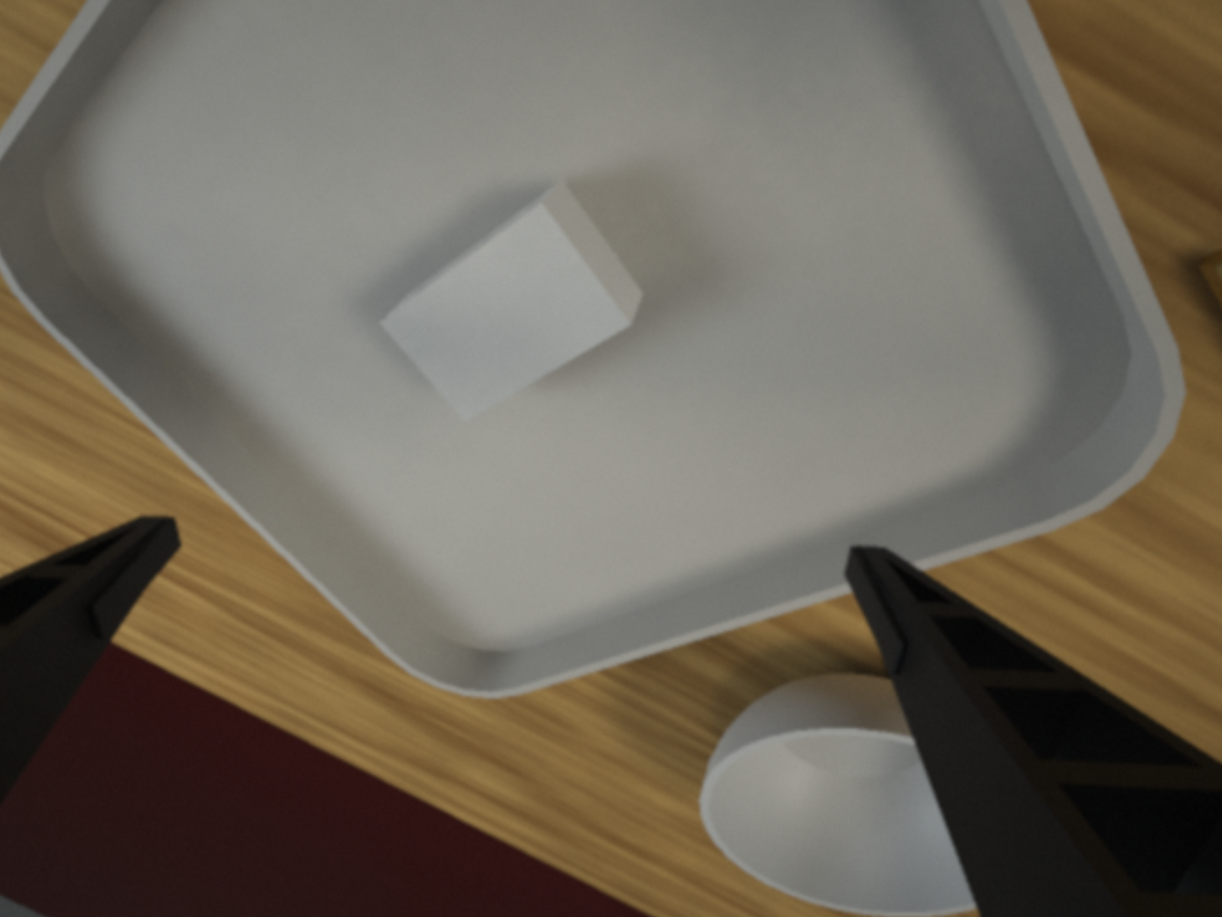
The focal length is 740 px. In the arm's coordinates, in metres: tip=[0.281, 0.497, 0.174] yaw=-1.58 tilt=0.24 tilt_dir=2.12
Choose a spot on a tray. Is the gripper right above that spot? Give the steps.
Tray: at (722, 150)
Where the gripper would land: (613, 315)
Offset right in the picture ≈ 0.021 m
Offset up in the picture ≈ 0.036 m
Picture right, in the arm's axes = (cos(yaw), sin(yaw)) = (cos(-1.58), sin(-1.58)) = (-0.009, -1.000)
Picture up, in the arm's axes = (-sin(yaw), cos(yaw)) = (1.000, -0.009)
Move = offset right × picture right + offset up × picture up = 0.021 × (-0.009, -1.000) + 0.036 × (1.000, -0.009) = (0.036, -0.021) m
New position = tip + move = (0.281, 0.497) + (0.036, -0.021) = (0.317, 0.476) m
Length of the move = √(0.036² + (-0.021)²) = 0.042 m
Lined up (within 0.02 m)? 0.042 ≥ 0.02, so no
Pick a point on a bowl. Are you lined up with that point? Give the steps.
Bowl: at (834, 801)
Where the gripper would land: (613, 315)
Offset right in the picture ≈ 0.094 m
Offset up in the picture ≈ -0.196 m
Picture right, in the arm's axes = (cos(yaw), sin(yaw)) = (cos(-1.58), sin(-1.58)) = (-0.009, -1.000)
Picture up, in the arm's axes = (-sin(yaw), cos(yaw)) = (1.000, -0.009)
Move = offset right × picture right + offset up × picture up = 0.094 × (-0.009, -1.000) + (-0.196) × (1.000, -0.009) = (-0.197, -0.092) m
New position = tip + move = (0.281, 0.497) + (-0.197, -0.092) = (0.084, 0.405) m
Length of the move = √((-0.197)² + (-0.092)²) = 0.217 m
Lined up (within 0.02 m)? 0.217 ≥ 0.02, so no
